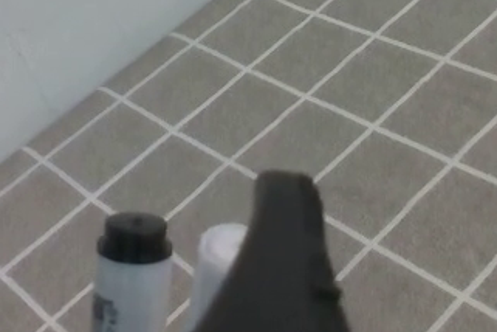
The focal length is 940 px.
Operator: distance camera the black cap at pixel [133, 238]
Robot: Seen from the camera, the black cap at pixel [133, 238] lies at a depth of 7 in.
